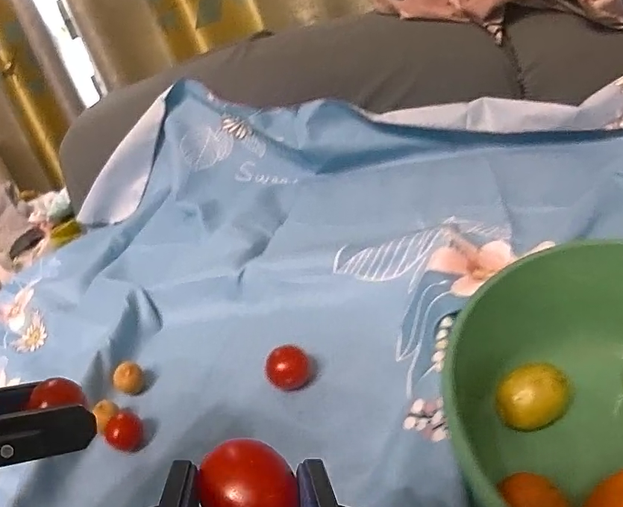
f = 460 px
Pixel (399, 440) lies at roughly 22.8 centimeters from the camera.
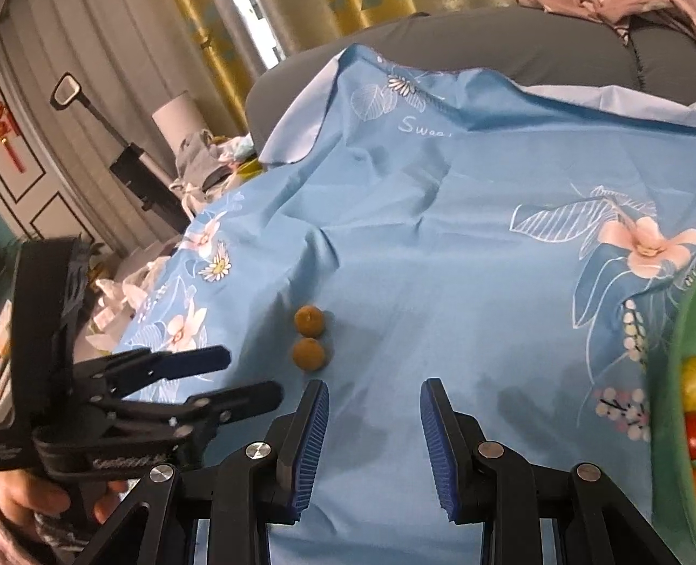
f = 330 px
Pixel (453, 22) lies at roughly 41.4 centimeters from the camera.
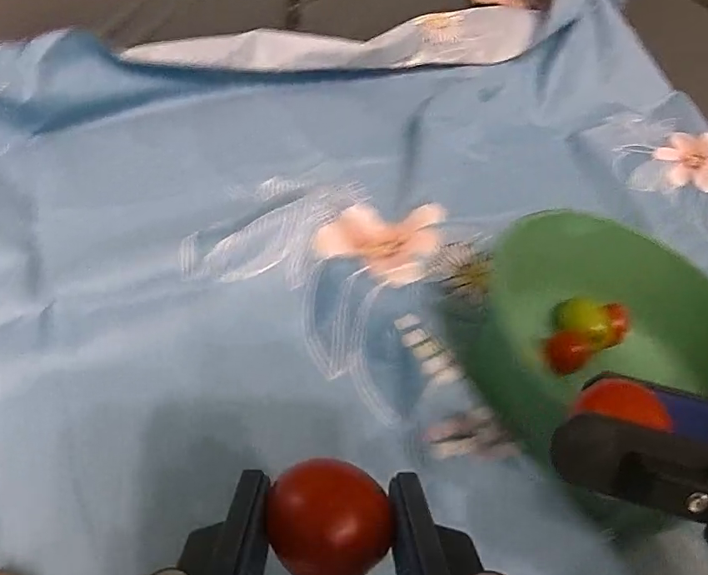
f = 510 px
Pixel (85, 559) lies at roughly 17.3 centimeters from the camera.
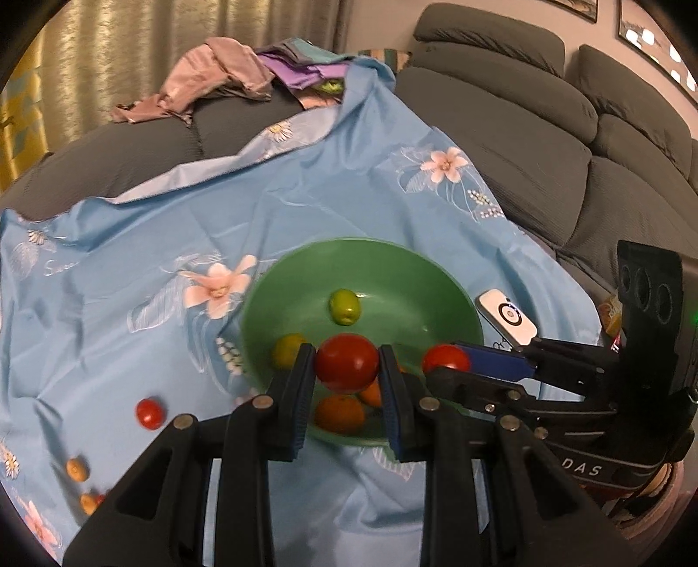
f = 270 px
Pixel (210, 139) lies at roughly 45.4 centimeters from the camera.
